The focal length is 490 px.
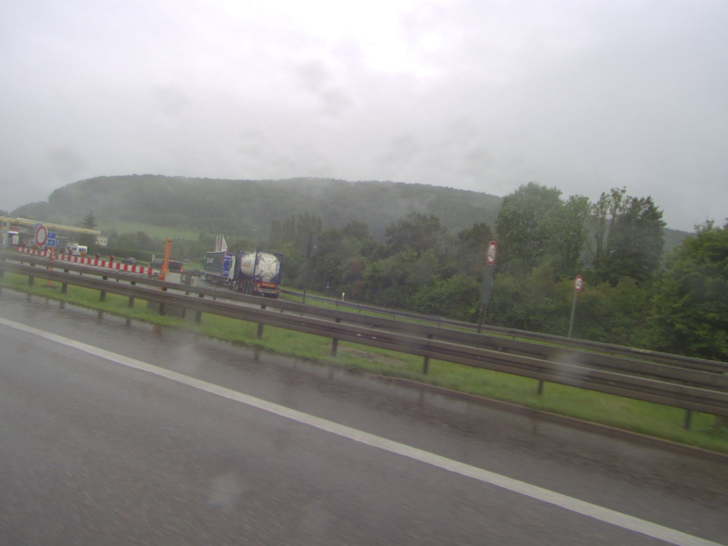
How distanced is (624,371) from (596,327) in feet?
164

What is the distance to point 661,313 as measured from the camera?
24.1 meters

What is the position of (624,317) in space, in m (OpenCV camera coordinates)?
(27.57, 4.54, 52.14)

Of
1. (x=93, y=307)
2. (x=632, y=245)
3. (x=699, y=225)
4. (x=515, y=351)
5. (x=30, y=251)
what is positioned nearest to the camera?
(x=515, y=351)

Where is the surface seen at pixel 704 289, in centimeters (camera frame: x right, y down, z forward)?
(1485, 72, 2163)

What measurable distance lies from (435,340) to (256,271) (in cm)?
3476

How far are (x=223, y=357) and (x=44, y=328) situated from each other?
3.47m

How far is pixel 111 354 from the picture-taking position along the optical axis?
7242mm

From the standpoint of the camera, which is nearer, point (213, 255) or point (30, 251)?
point (30, 251)

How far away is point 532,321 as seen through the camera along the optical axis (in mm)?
58590

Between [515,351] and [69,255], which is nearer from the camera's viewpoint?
[515,351]

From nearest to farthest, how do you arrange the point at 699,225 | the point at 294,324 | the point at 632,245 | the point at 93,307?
the point at 294,324, the point at 93,307, the point at 699,225, the point at 632,245

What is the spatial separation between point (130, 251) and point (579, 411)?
13053mm

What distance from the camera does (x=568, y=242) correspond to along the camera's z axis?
79.5 metres

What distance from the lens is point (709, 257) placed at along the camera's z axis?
21.7 m

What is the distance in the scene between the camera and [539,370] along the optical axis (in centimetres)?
772

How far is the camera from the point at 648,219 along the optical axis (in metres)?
70.4

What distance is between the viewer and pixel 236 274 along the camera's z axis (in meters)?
49.5

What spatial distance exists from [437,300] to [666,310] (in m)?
49.8

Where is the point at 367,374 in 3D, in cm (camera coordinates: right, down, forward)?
(6, 172, 852)

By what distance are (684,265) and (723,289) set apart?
2.05m

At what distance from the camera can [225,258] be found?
183 ft

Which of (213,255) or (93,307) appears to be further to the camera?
(213,255)
